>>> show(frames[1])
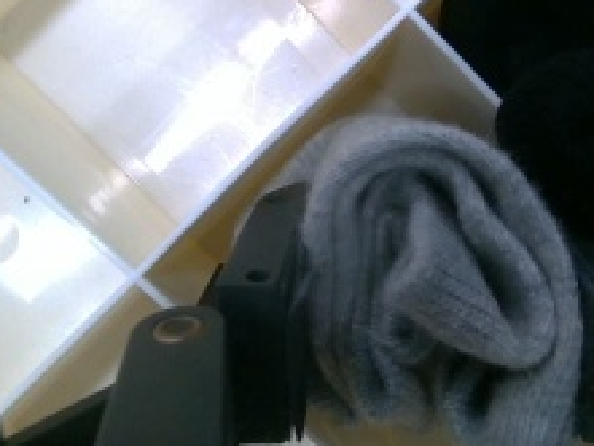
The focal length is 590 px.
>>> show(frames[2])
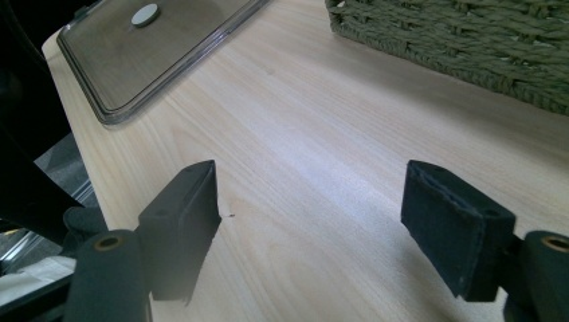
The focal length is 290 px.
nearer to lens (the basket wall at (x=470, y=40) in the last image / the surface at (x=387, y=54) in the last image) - the basket wall at (x=470, y=40) in the last image
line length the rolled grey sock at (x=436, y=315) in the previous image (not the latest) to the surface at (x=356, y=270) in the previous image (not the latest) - 0.011 metres
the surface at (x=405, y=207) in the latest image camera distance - 0.096 metres
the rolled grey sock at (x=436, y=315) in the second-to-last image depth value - 0.062 metres
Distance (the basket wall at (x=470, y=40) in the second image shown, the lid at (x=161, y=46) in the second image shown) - 0.266 metres
